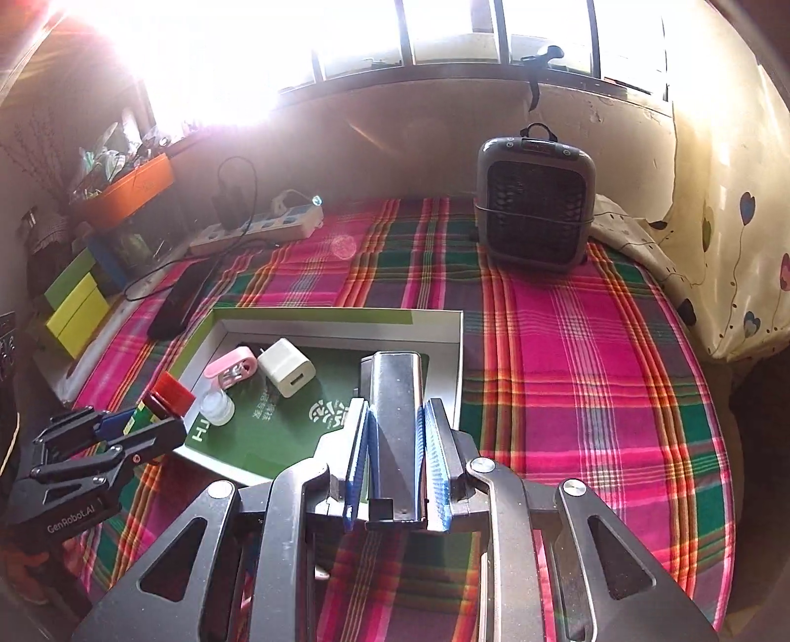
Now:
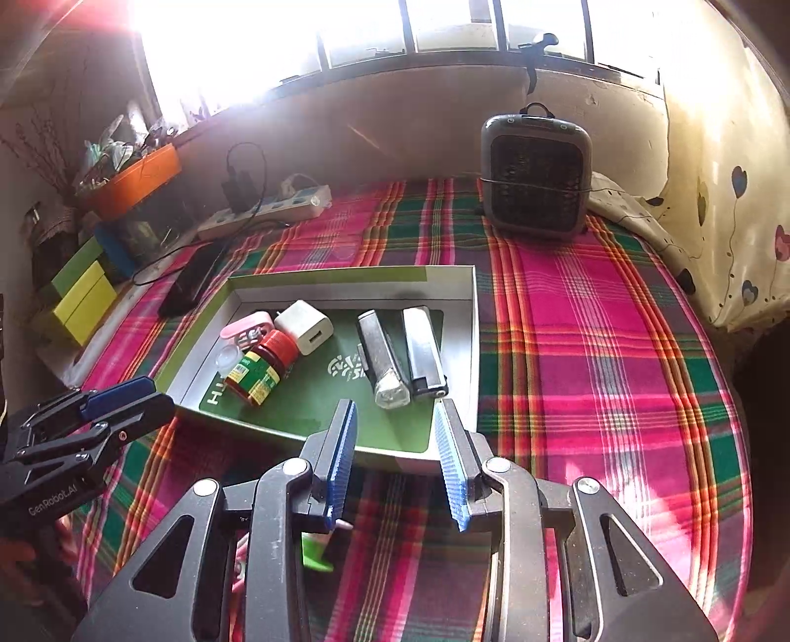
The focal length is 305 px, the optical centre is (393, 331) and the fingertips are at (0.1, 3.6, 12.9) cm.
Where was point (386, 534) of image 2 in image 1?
[362, 582]
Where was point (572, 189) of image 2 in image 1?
[572, 221]
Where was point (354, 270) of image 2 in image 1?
[338, 310]
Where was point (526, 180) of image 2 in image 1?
[523, 209]
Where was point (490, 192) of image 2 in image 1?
[485, 221]
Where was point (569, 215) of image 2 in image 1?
[567, 246]
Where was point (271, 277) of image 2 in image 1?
[255, 311]
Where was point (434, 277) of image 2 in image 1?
[419, 320]
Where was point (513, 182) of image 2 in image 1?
[509, 211]
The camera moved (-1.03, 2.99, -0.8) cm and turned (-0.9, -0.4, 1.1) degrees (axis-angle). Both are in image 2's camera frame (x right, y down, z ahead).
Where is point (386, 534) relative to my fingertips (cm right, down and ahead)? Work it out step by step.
In image 1: (362, 582)
Lens distortion: too large to triangulate
Estimated depth: about 13.8 cm
Right of the camera: about -0.4 cm
Down from the camera: about 11.0 cm
From the fingertips = (right, down, depth) - fingertips = (-0.4, 11.0, 13.8) - (0.1, 3.6, 12.9) = (-0.5, 7.4, 0.9) cm
Between the fingers? no
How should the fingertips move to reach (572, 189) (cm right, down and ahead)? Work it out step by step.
In image 1: (572, 221)
Lens distortion: too large to triangulate
Estimated depth: about 23.6 cm
Right of the camera: about 17.5 cm
Down from the camera: about -13.8 cm
From the fingertips = (right, down, depth) - fingertips = (17.5, -13.8, 23.6) - (0.1, 3.6, 12.9) = (17.4, -17.4, 10.7) cm
Between the fingers? no
